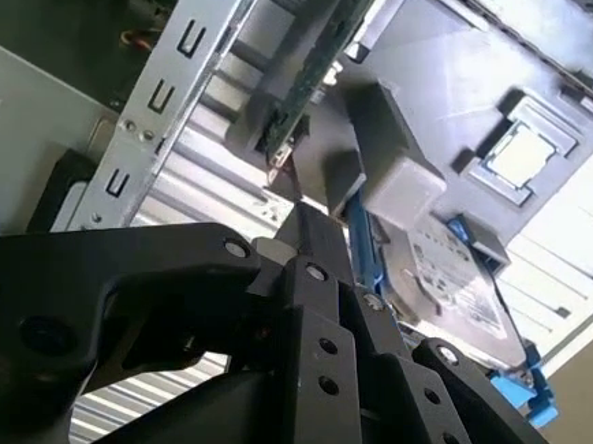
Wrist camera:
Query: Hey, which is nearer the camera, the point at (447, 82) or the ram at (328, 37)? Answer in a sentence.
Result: Weighing the point at (447, 82) against the ram at (328, 37) for camera distance, the nearer is the ram at (328, 37).
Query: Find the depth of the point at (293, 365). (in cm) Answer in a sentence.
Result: The point at (293, 365) lies at roughly 8.2 cm from the camera.
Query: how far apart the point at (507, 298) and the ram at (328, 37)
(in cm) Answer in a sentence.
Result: The actual distance between the point at (507, 298) and the ram at (328, 37) is close to 26.4 cm.
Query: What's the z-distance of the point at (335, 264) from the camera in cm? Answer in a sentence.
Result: The point at (335, 264) appears at a camera distance of 13.2 cm.
